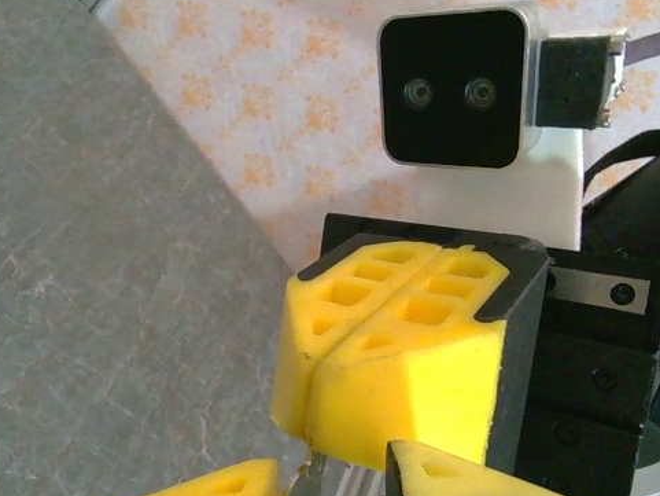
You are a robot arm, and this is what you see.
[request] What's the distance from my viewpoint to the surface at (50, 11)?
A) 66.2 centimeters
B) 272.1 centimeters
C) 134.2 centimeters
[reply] A
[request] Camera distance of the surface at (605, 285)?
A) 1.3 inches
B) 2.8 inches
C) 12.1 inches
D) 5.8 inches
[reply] D
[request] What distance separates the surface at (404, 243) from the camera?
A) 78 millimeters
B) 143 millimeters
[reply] B
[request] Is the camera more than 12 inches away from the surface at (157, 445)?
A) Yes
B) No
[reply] A
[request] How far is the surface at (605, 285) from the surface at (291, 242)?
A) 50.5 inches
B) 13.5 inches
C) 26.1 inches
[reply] C
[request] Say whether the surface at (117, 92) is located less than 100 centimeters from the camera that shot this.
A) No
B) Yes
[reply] B
